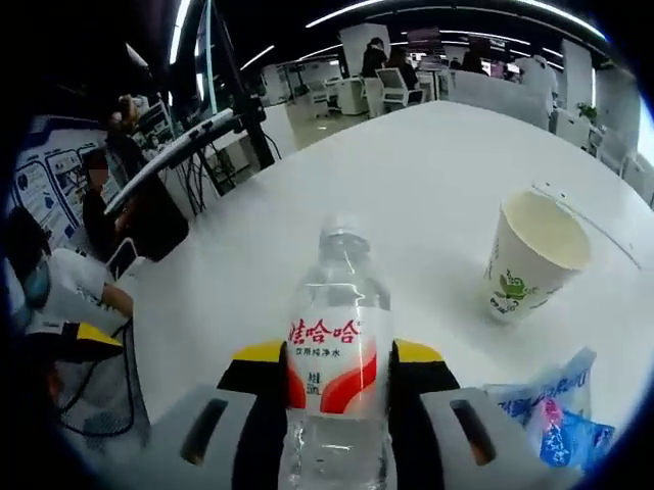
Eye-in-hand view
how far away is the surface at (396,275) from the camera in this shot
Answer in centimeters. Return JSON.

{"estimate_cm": 18.0}

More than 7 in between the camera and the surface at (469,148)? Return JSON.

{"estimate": true}

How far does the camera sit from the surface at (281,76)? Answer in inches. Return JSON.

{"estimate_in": 140.4}

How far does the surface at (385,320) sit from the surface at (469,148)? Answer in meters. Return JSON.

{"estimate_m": 0.399}

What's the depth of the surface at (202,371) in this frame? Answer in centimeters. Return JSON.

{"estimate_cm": 14.5}

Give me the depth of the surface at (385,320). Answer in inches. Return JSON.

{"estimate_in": 3.8}

